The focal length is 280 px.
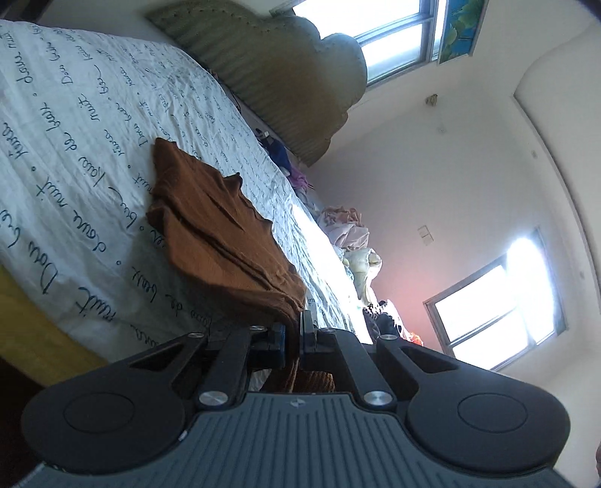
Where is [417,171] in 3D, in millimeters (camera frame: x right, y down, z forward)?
(1189, -793, 2495)

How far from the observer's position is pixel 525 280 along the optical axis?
2.14 m

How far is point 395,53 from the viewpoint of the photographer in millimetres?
1556

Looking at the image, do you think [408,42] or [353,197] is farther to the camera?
[353,197]

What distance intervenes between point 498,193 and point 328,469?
3.03m

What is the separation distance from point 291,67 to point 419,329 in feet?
8.17

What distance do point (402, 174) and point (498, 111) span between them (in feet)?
4.51

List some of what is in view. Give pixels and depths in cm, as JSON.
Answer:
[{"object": "green padded headboard", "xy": [271, 78], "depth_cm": 130.4}, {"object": "small brown knit garment", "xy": [222, 233], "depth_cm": 43.0}]

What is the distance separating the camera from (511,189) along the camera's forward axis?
2161 millimetres

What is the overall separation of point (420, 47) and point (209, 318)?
2301 mm

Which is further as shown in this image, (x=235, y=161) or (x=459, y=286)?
(x=459, y=286)

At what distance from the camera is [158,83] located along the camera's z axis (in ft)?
1.36

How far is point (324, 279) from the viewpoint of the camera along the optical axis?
92.5 cm

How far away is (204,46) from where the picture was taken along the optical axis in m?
0.90

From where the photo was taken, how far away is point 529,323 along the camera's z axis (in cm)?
211.6

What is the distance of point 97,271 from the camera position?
19.7 cm

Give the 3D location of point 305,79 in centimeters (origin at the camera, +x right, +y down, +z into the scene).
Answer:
(5.2, -101.2, 142.0)

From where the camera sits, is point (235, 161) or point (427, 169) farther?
point (427, 169)
